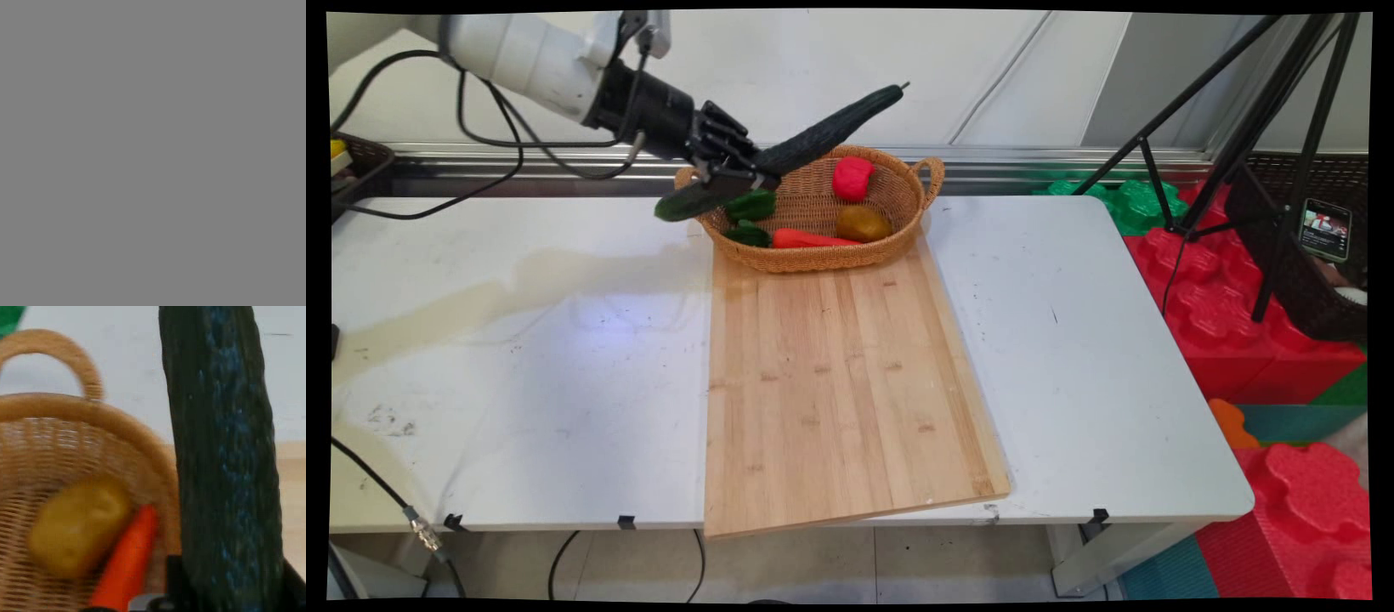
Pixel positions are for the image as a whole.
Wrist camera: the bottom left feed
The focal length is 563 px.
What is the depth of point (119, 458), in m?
0.453
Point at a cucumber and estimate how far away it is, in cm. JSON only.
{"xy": [219, 451], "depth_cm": 14.6}
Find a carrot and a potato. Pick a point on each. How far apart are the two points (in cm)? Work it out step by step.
Carrot: pixel (125, 561), depth ≈ 38.9 cm
Potato: pixel (78, 525), depth ≈ 39.5 cm
Difference across the image ≈ 4.2 cm
Depth difference = 39.5 - 38.9 = 0.6 cm
Distance = √(difference across the image² + depth difference²) = √(4.2² + 0.6²) = 4.2 cm
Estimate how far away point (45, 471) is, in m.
0.480
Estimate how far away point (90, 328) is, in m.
0.617
